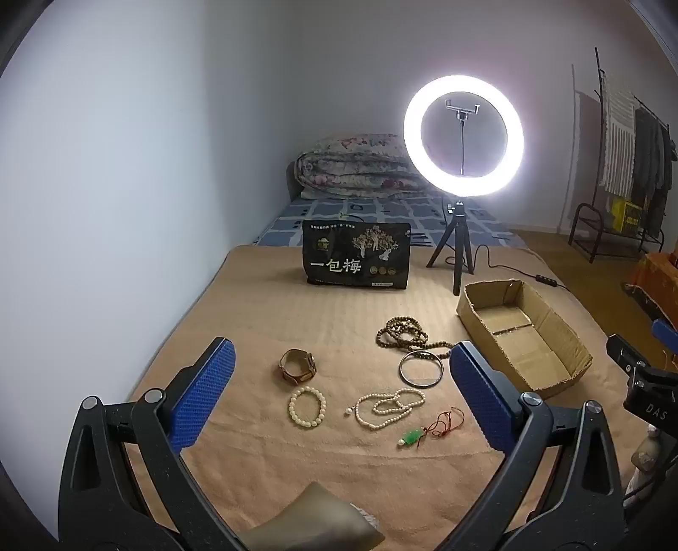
Q: In the camera view, does sliding the brown watch toward the green pendant mean moving it left or right?
A: Right
Q: If this photo is mirrored horizontally, which side of the green pendant will the brown watch be on, left or right?
A: Right
